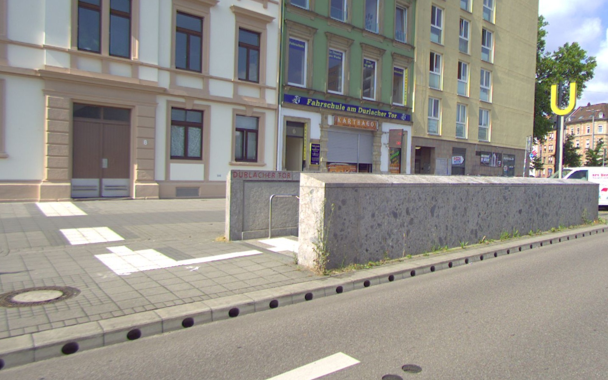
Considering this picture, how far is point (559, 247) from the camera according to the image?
8709mm

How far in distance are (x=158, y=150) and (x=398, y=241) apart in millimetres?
11467

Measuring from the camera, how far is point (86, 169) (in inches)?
576

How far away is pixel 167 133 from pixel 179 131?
1.47 ft

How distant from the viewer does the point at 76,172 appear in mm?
14443

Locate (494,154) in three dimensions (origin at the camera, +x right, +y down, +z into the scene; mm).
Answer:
(13806, -2433, 29601)

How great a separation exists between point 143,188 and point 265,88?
21.0 ft

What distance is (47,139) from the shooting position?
534 inches

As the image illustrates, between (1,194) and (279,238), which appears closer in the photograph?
(279,238)

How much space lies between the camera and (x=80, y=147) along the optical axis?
14453mm

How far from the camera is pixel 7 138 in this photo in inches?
518

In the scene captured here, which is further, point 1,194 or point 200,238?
point 1,194

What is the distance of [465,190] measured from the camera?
8148 mm

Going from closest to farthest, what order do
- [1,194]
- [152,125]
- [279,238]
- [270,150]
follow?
[279,238]
[1,194]
[152,125]
[270,150]

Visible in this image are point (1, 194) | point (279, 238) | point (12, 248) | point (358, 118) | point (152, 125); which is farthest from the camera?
point (358, 118)

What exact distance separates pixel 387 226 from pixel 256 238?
106 inches

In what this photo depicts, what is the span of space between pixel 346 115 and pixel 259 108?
193 inches

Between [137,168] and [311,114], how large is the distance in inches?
320

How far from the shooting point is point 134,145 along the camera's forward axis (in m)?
15.1

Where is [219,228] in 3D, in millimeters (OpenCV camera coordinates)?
(-1552, 683, 7956)

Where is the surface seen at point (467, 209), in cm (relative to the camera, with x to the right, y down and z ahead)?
(328, 37, 822)

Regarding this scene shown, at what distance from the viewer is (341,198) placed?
6.22 m
